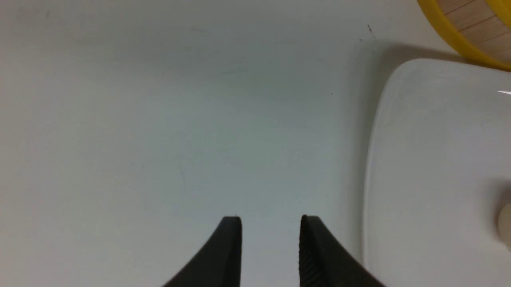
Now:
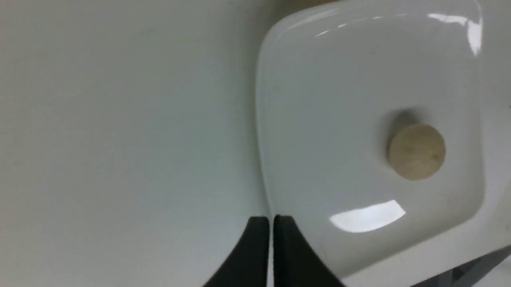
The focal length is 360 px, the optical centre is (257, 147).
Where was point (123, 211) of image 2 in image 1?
[212, 200]
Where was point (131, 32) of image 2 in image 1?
[275, 36]
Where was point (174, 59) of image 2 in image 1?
[304, 71]
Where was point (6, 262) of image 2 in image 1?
[82, 213]
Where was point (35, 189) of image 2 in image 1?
[142, 148]
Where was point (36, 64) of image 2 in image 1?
[188, 36]
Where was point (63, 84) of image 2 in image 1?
[204, 60]
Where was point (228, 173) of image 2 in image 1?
[323, 198]
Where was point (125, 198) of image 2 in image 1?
[219, 187]
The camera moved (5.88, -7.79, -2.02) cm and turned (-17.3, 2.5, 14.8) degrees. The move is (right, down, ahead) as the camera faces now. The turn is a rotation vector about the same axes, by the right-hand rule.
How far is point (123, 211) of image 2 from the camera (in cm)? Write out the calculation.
In image 1: (212, 200)
Lens distortion: small
With the camera's turn undone = (212, 200) rotated by (17.3, -2.5, -14.8) degrees = (197, 104)
Disparity in y = 104 − 211 = -107 px
Pixels from centre = 104 − 147 = -43 px
Depth = (focal length × move down − pixels from centre × move ahead) / disparity = (360 × (-7.79) − (-43) × (-2.02)) / (-107) = (-2804.4 − 86.86) / (-107) = -2891.26 / (-107) = 27.0 cm
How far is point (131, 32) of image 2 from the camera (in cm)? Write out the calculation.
In image 1: (275, 36)
Lens distortion: small
With the camera's turn undone = (275, 36) rotated by (17.3, -2.5, -14.8) degrees = (212, -98)
Disparity in y = -98 − 32 = -130 px
Pixels from centre = -98 − 147 = -245 px
Depth = (focal length × move down − pixels from centre × move ahead) / disparity = (360 × (-7.79) − (-245) × (-2.02)) / (-130) = (-2804.4 − 494.9) / (-130) = -3299.3 / (-130) = 25.4 cm
